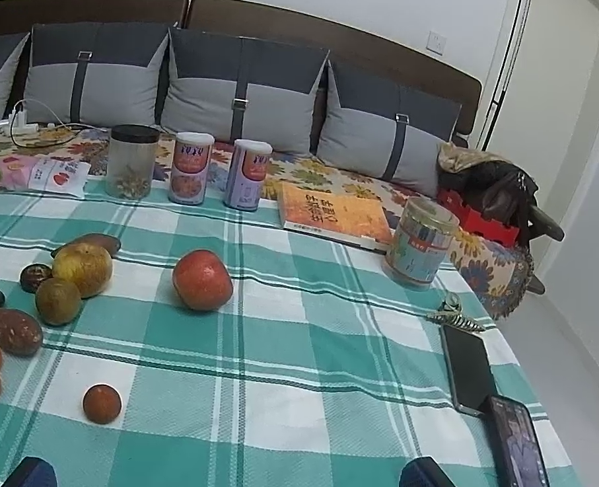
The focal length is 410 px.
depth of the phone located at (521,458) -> That's 0.356m.
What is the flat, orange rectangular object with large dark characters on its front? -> A book
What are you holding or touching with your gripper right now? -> Nothing that can be seen
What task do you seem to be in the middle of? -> I seem to be getting ready to pick up or sort items on a table.
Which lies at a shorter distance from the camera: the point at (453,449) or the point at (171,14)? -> The point at (453,449), by the look of it.
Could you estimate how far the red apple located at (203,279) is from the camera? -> About 0.411m from the camera.
